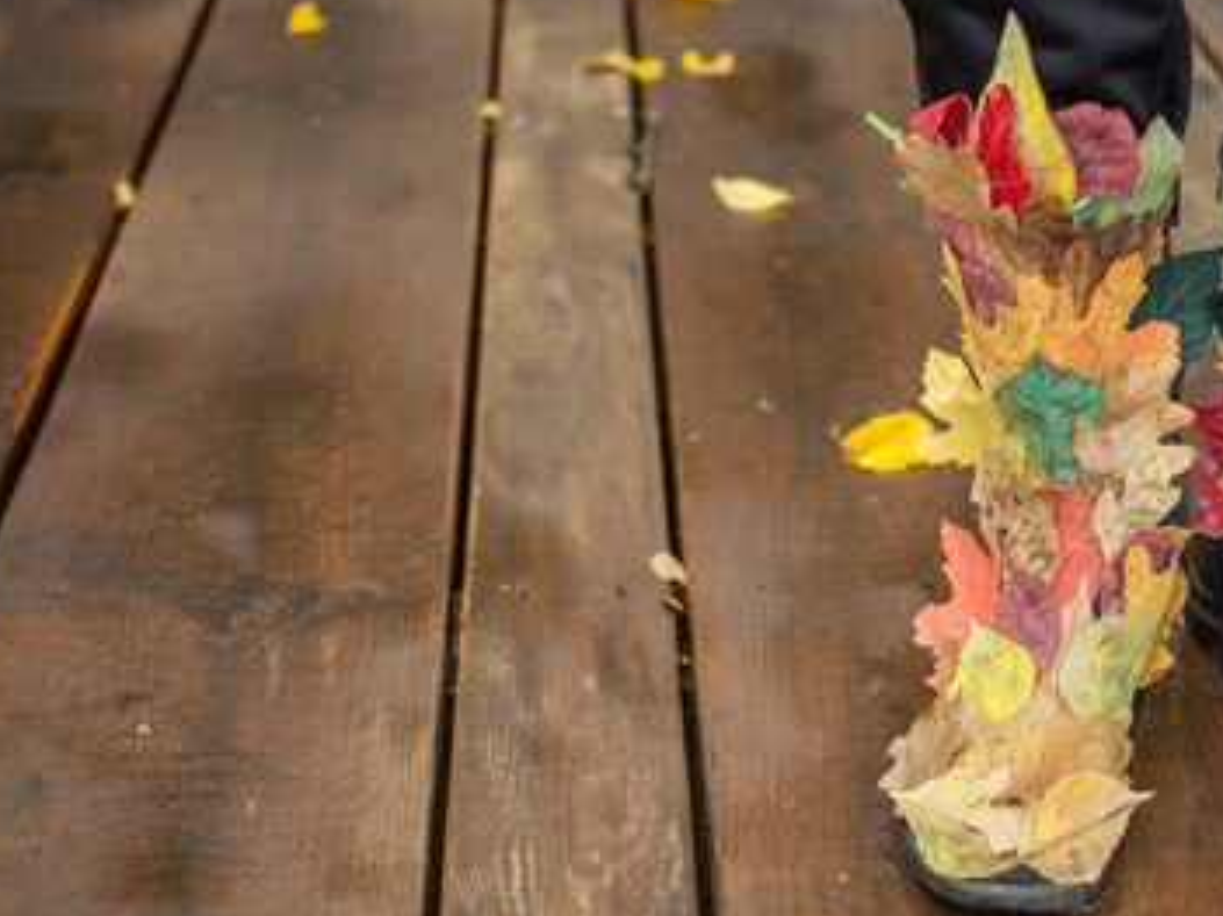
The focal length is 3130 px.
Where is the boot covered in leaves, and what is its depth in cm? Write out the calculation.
Pixel: (1043, 482)
Opposite edges: (1015, 22), (1022, 907)
Apparent size = sqrt((1022 - 1015)**2 + (907 - 22)**2) = 885 px
Real size ~ 37.3 cm
Depth = focal length * real size / apparent size = 3130 * 37.3 / 885 = 131.9 cm
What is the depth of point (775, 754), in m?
1.402
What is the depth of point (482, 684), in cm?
144.0
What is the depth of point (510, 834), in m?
1.352
